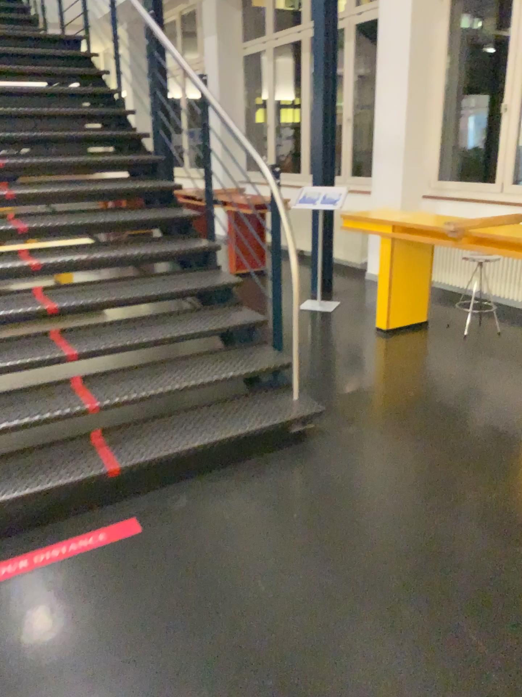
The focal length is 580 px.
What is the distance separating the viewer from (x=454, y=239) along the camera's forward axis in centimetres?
396

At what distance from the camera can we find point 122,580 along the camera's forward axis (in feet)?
6.72

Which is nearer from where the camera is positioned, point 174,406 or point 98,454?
point 98,454

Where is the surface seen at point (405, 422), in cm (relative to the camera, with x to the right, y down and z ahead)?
(79, 44, 317)

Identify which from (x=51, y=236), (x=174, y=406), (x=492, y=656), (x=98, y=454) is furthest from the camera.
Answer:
(x=51, y=236)

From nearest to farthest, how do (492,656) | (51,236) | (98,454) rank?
(492,656)
(98,454)
(51,236)

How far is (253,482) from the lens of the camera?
2629 mm

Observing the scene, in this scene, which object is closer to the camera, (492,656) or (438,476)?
(492,656)

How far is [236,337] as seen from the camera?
364 cm

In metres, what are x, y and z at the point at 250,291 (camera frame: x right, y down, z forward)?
(-0.06, -0.31, 3.60)

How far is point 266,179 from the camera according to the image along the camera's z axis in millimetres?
3109

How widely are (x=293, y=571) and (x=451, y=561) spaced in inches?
22.5

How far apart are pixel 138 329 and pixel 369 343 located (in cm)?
193

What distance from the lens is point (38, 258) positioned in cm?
341

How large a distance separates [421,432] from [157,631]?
174cm

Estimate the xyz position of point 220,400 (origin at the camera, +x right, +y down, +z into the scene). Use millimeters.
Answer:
(-218, 326, 3201)

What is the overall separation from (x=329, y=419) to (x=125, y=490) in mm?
1181

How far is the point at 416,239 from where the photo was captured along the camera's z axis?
164 inches

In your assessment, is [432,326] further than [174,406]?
Yes

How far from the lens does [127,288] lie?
132 inches

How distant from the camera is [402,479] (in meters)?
2.62

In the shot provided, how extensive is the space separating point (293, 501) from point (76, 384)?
1.16 m

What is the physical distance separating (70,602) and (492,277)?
13.2 feet
